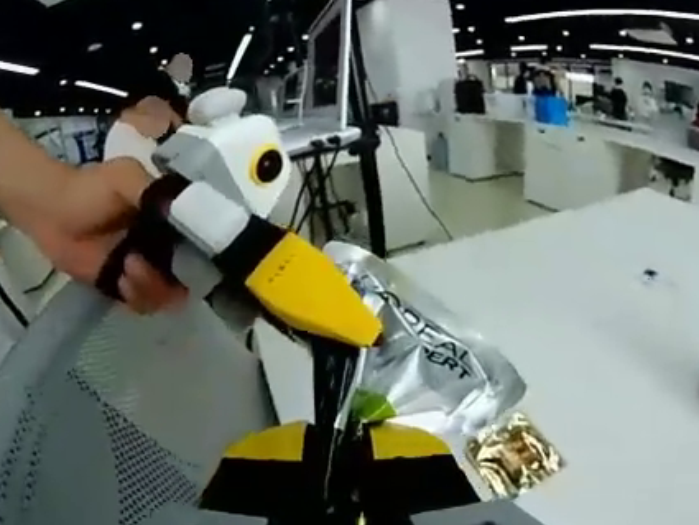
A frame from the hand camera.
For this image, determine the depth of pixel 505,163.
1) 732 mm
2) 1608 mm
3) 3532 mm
3)
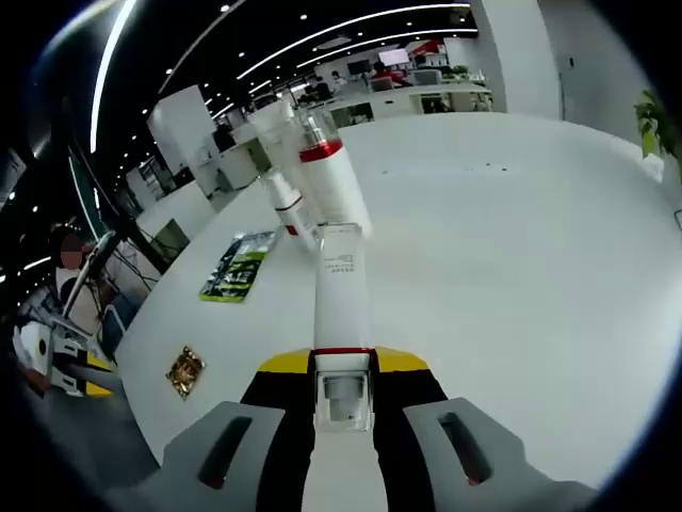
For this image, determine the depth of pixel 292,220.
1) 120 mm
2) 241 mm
2)
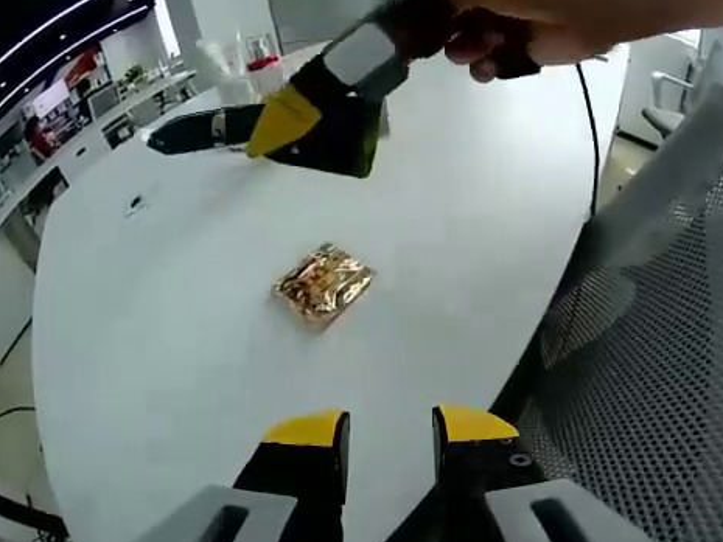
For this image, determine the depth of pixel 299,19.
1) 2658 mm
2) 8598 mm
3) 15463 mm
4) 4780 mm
1)
